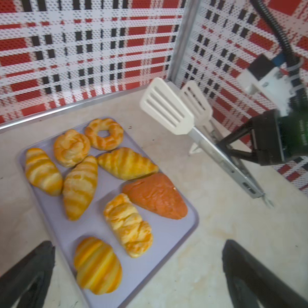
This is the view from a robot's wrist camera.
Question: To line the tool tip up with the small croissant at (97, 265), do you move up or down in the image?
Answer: Nudge it down.

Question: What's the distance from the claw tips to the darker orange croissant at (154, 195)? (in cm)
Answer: 27.2 cm.

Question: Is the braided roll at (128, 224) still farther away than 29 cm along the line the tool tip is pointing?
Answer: No.

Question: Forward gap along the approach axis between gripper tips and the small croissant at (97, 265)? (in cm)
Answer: 10.9 cm or so.

